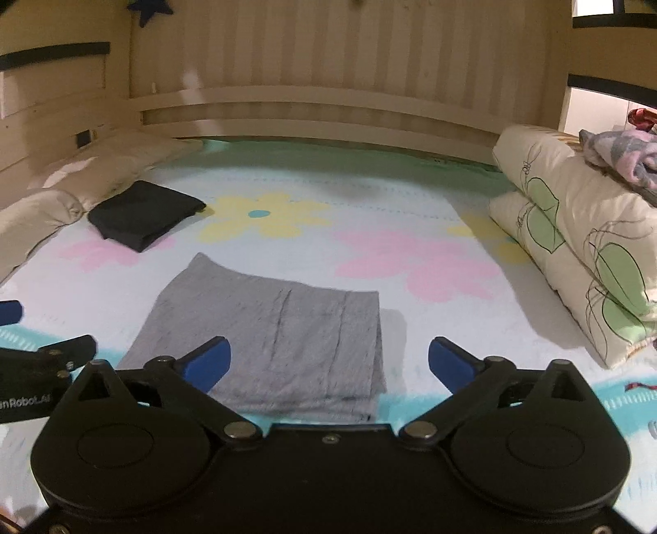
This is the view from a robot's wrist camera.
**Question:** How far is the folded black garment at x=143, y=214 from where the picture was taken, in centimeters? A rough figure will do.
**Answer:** The folded black garment at x=143, y=214 sits about 58cm away.

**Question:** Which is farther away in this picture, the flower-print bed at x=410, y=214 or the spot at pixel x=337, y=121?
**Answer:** The farther one is the spot at pixel x=337, y=121.

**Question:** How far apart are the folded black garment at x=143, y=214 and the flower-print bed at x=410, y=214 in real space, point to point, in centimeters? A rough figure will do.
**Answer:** Around 61cm, point to point.

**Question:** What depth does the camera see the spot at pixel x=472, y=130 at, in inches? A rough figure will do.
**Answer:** The depth is 43in.

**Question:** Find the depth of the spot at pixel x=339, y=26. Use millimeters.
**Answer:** The spot at pixel x=339, y=26 sits about 935mm away.

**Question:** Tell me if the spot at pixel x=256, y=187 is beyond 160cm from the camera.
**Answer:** no

